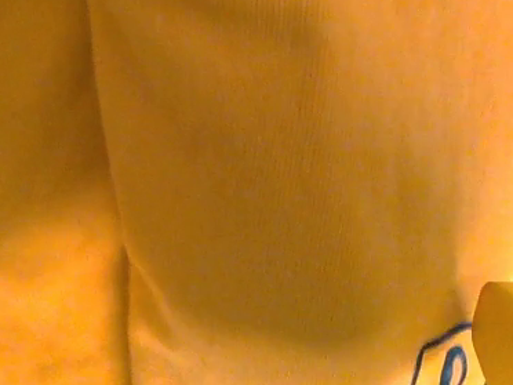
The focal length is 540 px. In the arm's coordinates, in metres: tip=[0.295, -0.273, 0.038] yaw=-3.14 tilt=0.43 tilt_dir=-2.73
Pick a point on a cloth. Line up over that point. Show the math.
Cloth: pixel (202, 80)
Where the gripper would land: (199, 316)
Offset right in the image ≈ 0.000 m
Offset up in the image ≈ 0.042 m
Image right, in the arm's axes = (cos(yaw), sin(yaw)) = (cos(-3.14), sin(-3.14)) = (-1.000, -0.002)
Image up, in the arm's axes = (-sin(yaw), cos(yaw)) = (0.002, -1.000)
Move = offset right * image right + offset up * image up = 0.000 * (-1.000, -0.002) + 0.042 * (0.002, -1.000) = (0.000, -0.042) m
New position = tip + move = (0.295, -0.273) + (0.000, -0.042) = (0.295, -0.315) m
Distance to move = sqrt(0.000^2 + (-0.042)^2) = 0.042 m
Lined up before the move (within 0.02 m)? 0.042 >= 0.02, so no
